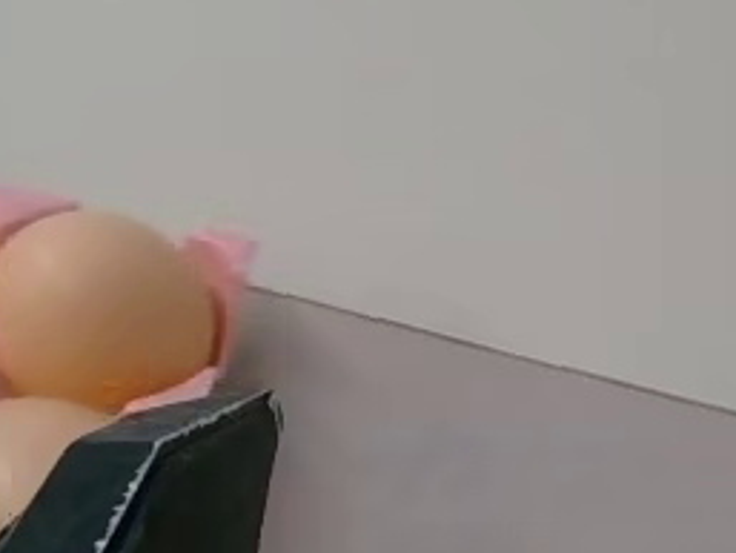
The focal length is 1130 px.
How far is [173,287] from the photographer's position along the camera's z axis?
0.215 meters

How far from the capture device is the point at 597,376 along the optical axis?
235 mm

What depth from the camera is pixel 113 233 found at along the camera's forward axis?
0.688 feet

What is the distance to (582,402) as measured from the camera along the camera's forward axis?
22.9cm

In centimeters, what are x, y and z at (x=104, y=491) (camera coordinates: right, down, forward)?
(-1.6, 1.3, 7.3)

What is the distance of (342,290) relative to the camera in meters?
0.250

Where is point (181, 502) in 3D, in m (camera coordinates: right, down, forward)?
(-0.012, 0.015, 0.076)

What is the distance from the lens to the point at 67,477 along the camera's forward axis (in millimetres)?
75

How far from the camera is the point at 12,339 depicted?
0.648 ft

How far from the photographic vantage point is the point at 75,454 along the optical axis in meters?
0.077

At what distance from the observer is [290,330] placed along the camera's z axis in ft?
0.794
